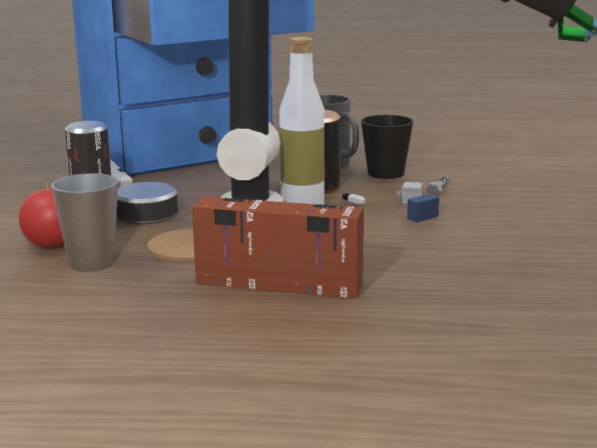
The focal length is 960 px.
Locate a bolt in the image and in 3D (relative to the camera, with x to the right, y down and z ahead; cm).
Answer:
(437, 186), at (19.8, -5.4, 136.2)

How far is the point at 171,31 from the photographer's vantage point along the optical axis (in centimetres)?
128.9

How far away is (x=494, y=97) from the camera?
1.996 meters

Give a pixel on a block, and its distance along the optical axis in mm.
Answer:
[423,207], 1265 mm

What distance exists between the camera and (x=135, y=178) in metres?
1.468

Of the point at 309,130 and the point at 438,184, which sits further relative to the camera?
the point at 438,184

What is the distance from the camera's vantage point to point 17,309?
40.18 inches

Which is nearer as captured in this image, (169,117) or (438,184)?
(438,184)

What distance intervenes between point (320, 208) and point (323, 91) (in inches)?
42.12

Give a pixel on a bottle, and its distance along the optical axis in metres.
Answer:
[301,131], 1.266 metres

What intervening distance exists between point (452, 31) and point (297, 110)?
1.749 m

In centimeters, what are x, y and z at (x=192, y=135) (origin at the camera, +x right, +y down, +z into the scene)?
(-16.5, -13.7, 150.1)

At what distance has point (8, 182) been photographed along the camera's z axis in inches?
57.30

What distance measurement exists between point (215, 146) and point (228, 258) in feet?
1.634

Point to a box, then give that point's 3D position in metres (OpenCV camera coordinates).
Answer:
(279, 246), at (-0.021, 0.025, 1.039)

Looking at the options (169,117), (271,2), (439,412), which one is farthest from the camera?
(169,117)

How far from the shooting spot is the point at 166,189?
1295mm

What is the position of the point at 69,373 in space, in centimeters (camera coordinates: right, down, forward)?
(-21.0, 13.7, 88.5)

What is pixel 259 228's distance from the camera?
103.7cm

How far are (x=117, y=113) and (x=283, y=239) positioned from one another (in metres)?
0.511

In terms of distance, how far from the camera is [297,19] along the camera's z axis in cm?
138.1
